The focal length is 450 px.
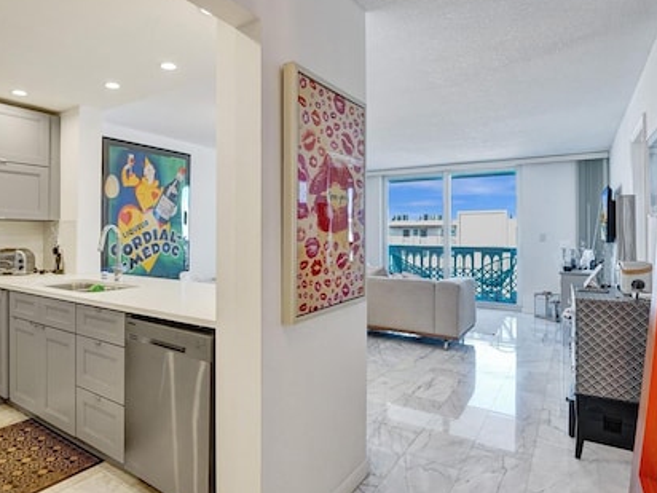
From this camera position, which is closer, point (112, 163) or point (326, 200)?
point (326, 200)

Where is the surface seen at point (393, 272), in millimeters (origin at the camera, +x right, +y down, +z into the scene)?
(1180, 488, 8969)

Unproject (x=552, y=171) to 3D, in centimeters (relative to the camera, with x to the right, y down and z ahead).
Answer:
(337, -116, 748)

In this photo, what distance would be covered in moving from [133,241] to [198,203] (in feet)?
3.98

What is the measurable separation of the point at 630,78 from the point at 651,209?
1139mm

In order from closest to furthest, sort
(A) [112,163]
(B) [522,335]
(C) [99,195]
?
1. (C) [99,195]
2. (A) [112,163]
3. (B) [522,335]

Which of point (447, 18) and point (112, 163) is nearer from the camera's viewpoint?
point (447, 18)

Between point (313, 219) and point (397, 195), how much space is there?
7.22 meters

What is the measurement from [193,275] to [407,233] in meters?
4.67

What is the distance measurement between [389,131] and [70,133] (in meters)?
3.43

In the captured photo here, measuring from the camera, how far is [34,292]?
8.47 feet

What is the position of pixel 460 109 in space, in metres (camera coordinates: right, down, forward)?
(1.22, -1.32, 4.52)

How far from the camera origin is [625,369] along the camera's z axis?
2705mm

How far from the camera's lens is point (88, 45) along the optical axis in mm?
2426

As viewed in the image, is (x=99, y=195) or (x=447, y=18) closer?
(x=447, y=18)

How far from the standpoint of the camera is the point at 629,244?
4073 millimetres

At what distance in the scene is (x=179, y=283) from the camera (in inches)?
120

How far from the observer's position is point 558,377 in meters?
4.23

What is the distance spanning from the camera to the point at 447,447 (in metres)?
2.77

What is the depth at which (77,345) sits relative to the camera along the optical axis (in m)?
2.31

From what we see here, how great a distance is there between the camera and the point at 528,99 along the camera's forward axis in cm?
430

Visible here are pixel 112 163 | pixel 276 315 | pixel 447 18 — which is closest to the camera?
pixel 276 315

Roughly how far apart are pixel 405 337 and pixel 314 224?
158 inches
